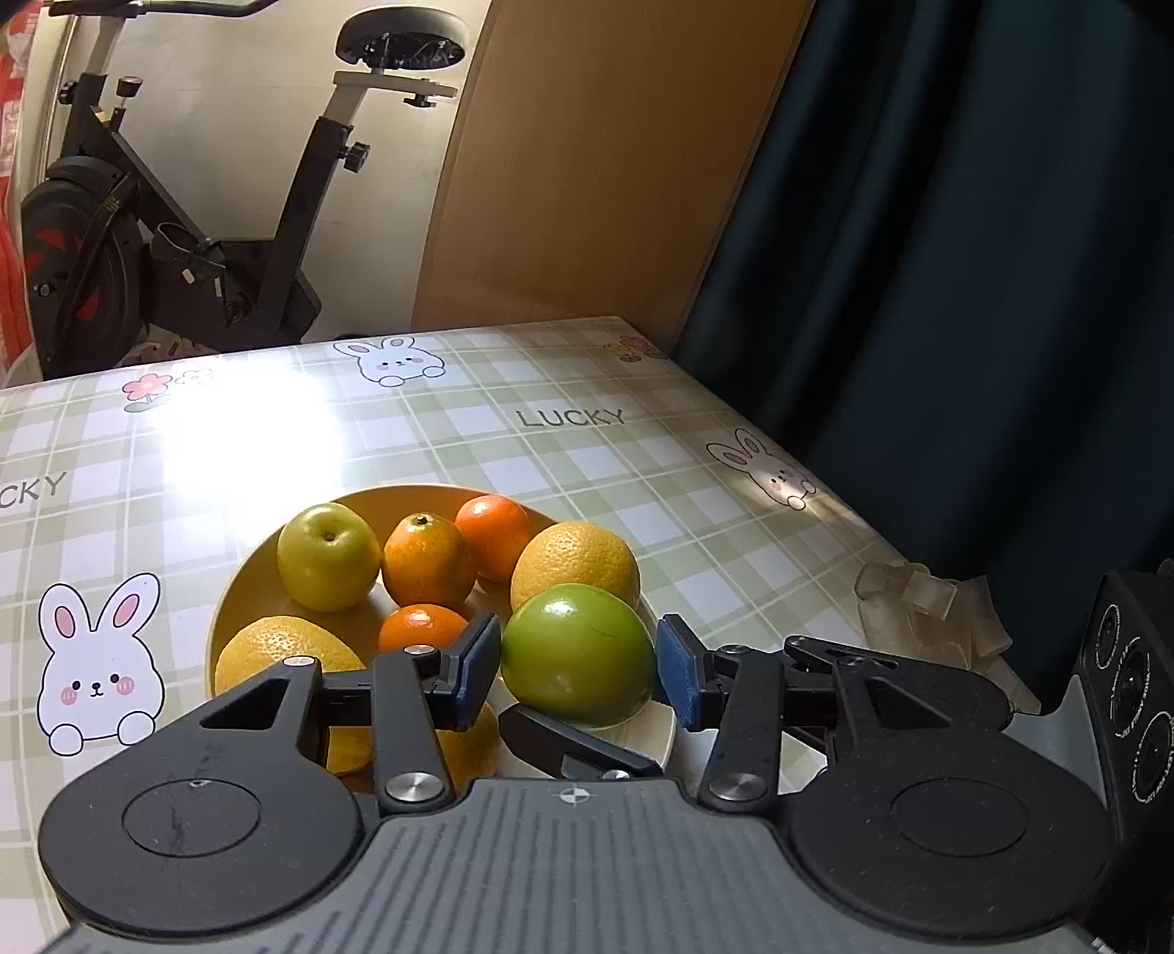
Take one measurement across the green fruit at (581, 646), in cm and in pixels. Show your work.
Real size ~ 3.7 cm
Endpoints: (563, 719), (596, 588)
Size in pixels = sqrt((596 - 563)**2 + (719 - 588)**2) = 135 px
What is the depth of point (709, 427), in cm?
45.7
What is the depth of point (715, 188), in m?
0.509
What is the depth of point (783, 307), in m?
0.534
